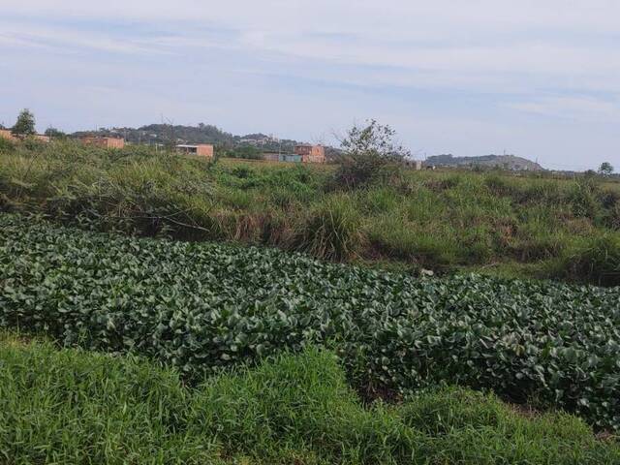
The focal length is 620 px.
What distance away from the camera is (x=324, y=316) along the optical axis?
208 inches

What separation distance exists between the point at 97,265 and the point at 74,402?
3.70m

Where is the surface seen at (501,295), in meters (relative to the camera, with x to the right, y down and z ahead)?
(2.17, 0.72, 7.07)

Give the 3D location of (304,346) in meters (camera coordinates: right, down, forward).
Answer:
(-0.04, 0.86, 4.71)

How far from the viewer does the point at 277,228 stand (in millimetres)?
11422

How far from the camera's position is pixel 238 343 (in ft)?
15.4

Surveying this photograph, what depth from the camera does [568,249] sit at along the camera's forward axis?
10.7 meters

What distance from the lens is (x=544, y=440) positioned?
373 centimetres

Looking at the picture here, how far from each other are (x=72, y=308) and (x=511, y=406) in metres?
3.72

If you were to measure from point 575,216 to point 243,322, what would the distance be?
10114 millimetres

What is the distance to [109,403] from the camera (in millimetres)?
3658

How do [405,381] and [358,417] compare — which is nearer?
[358,417]

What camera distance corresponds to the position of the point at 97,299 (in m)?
5.66

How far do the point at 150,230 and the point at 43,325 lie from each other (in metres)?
6.48

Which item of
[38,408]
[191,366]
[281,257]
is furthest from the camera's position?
[281,257]

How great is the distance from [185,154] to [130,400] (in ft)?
41.8

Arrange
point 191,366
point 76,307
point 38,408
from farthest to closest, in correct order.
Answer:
point 76,307
point 191,366
point 38,408

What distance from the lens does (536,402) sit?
15.1ft

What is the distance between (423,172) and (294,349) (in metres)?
11.1

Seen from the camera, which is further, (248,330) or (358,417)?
(248,330)

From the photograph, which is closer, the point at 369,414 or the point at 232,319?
the point at 369,414

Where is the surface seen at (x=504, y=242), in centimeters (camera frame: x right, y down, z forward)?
(363, 19, 1167)

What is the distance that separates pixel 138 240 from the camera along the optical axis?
9.55 meters
